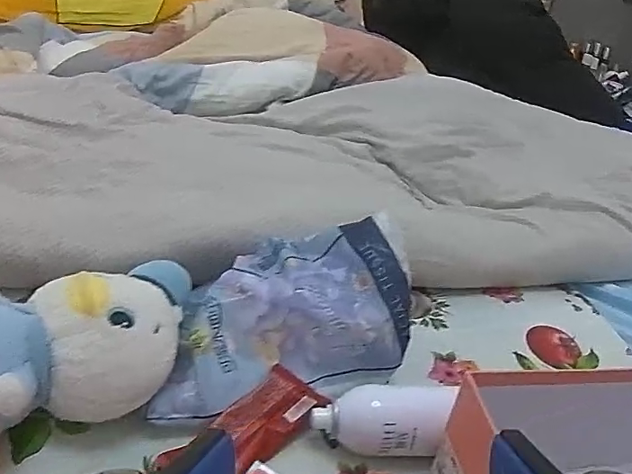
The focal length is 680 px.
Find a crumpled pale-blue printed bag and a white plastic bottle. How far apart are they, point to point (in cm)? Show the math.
Crumpled pale-blue printed bag: at (312, 326), depth ≈ 57.3 cm
White plastic bottle: at (388, 429), depth ≈ 52.1 cm
Offset in the image plane ≈ 10.1 cm
Depth offset = 57.3 - 52.1 = 5.2 cm
Straight-line distance = sqrt(offset in the image plane^2 + depth offset^2) = sqrt(10.1^2 + 5.2^2) = 11.4 cm
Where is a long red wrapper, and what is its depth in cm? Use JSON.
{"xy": [276, 411], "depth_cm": 53.9}
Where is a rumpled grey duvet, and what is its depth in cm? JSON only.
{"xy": [186, 182], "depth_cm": 71.9}
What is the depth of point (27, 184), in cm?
64.8
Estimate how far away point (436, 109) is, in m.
0.964
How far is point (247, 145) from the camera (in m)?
0.853
